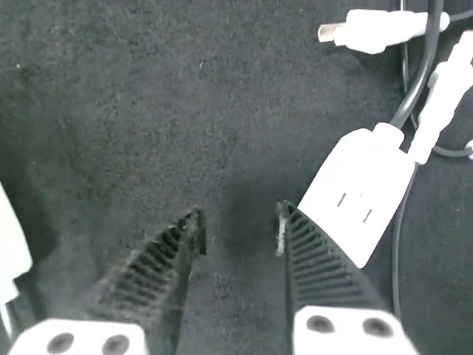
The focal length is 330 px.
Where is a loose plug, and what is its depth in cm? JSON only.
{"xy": [377, 29], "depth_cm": 13.1}
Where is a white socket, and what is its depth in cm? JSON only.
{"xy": [362, 196], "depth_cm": 13.0}
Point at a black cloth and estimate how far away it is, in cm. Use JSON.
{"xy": [111, 111], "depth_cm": 14.4}
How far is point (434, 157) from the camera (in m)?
0.150
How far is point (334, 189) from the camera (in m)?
0.134
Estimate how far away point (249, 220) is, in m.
0.146
